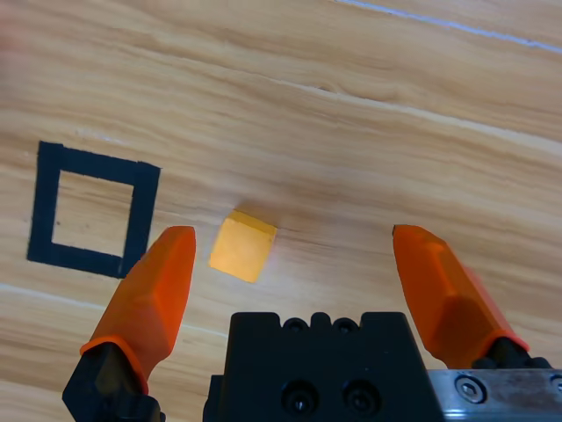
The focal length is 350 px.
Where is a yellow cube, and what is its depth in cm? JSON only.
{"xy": [242, 245], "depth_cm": 24.8}
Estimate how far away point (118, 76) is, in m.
0.270
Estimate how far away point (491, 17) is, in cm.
25.8
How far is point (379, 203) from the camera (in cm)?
28.2
